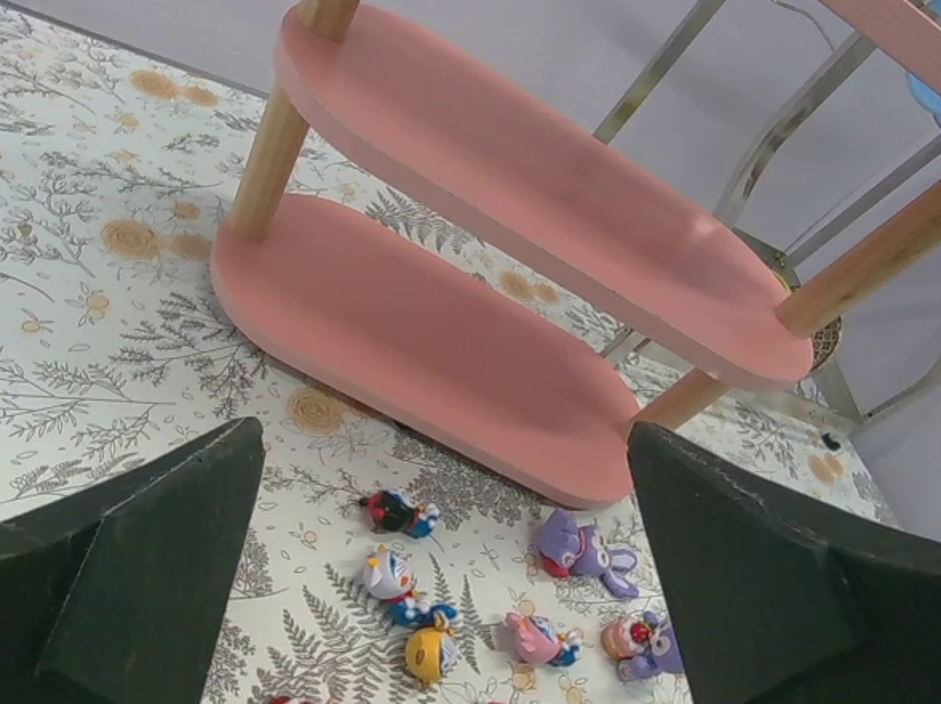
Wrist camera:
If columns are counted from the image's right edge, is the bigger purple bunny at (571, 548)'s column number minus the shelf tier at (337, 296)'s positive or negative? Negative
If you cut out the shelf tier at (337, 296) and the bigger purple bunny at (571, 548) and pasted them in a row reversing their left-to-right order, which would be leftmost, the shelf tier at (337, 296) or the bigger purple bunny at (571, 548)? The bigger purple bunny
